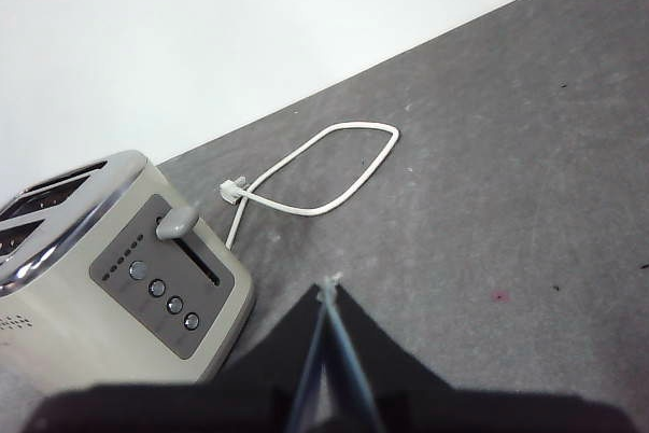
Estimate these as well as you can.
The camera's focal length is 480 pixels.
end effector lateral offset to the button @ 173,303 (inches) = left 5
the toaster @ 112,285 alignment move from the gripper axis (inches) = left 6, then down 4
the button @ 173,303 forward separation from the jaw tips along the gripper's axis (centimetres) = 20
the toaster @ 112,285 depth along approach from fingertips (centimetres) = 18
